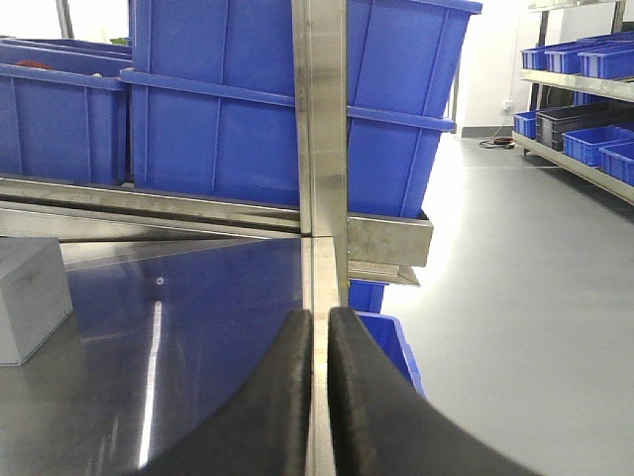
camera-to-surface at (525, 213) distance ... 2.999 m.
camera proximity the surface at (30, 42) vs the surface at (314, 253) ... The surface at (314, 253).
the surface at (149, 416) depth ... 0.353 m.
